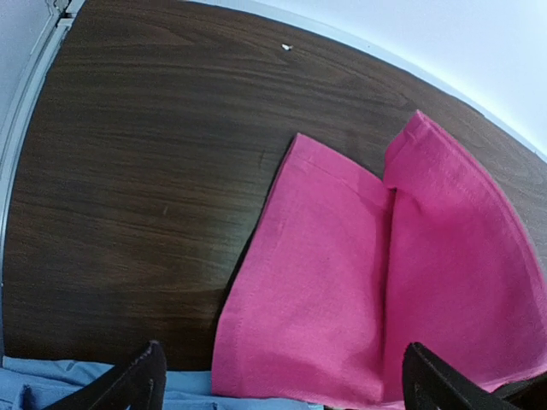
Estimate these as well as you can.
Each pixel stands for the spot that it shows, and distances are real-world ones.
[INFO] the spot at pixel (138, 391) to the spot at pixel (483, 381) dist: 185 mm
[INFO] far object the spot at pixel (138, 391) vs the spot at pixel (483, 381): The spot at pixel (483, 381)
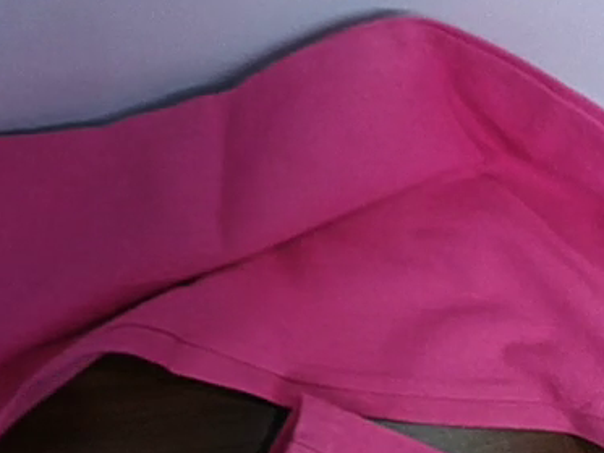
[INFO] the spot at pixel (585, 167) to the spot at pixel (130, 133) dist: 220 mm
